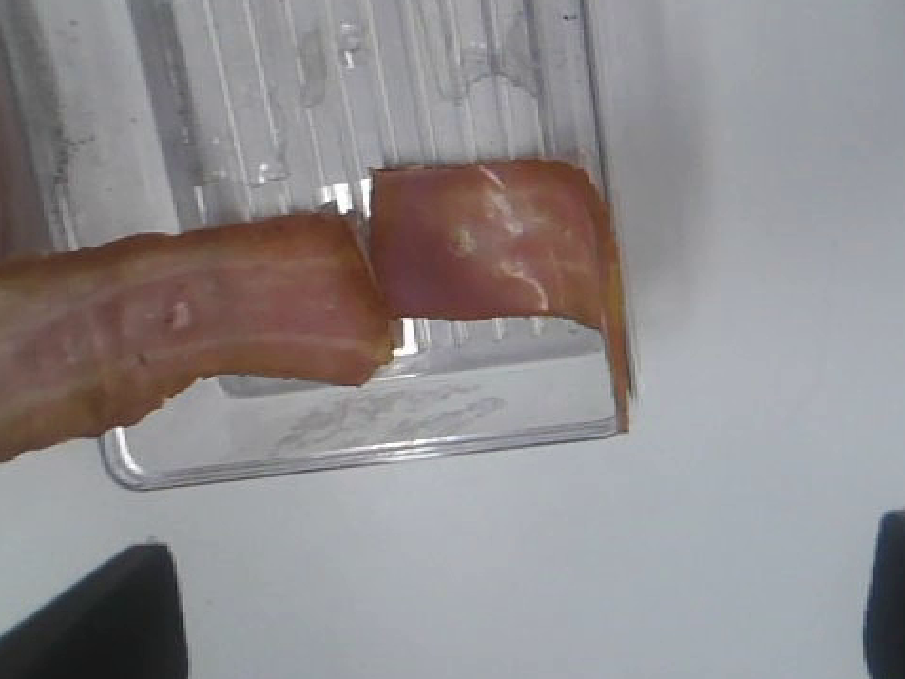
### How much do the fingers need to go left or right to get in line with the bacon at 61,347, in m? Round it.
0.10 m left

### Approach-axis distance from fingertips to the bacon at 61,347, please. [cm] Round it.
10 cm

